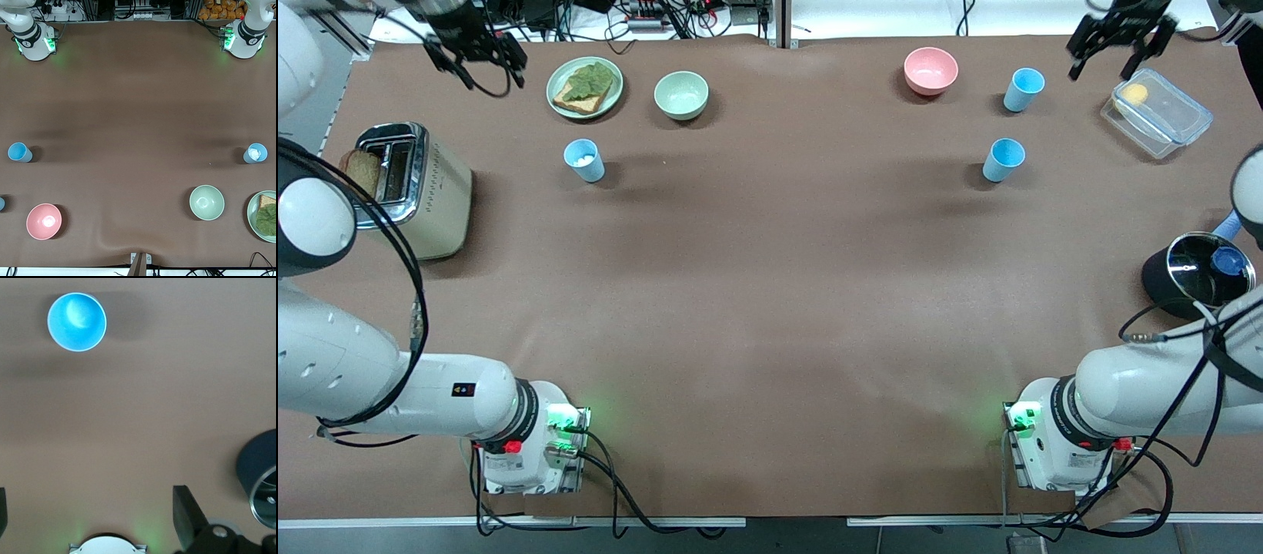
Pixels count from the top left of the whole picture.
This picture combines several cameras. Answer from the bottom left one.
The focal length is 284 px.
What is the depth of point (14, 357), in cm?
48.7
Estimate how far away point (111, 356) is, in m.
0.48
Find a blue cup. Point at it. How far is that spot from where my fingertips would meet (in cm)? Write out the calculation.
Where the fingertips would meet: pixel (90, 489), depth ~ 16.4 cm
Blue cup: pixel (78, 322), depth ~ 45.1 cm
Ahead = object depth - fingertip depth = 45.1 - 16.4 = 28.7 cm
Right of the fingertips ~ -3.9 cm
Down from the fingertips ~ -16.2 cm
Distance = sqrt(ahead**2 + right**2 + down**2) = sqrt(28.7**2 + (-3.9)**2 + (-16.2)**2) = 33.2 cm
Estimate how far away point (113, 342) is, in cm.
46.9
